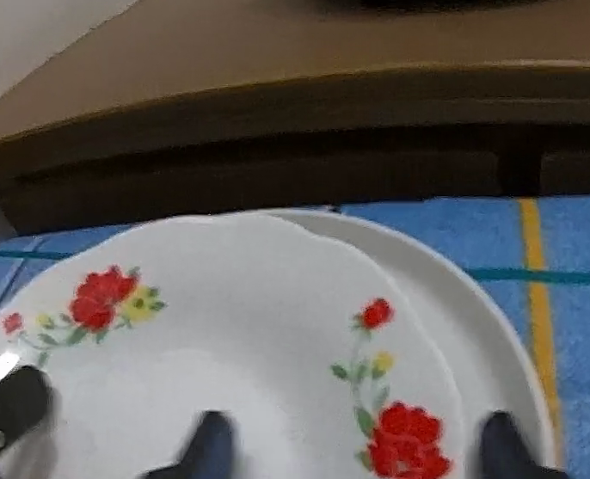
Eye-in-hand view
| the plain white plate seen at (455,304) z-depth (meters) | 0.157 |
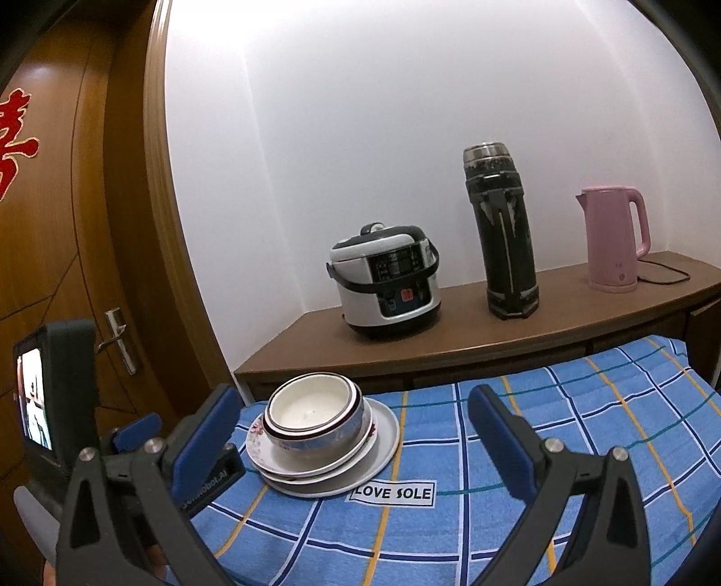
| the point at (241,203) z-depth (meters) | 0.666 |
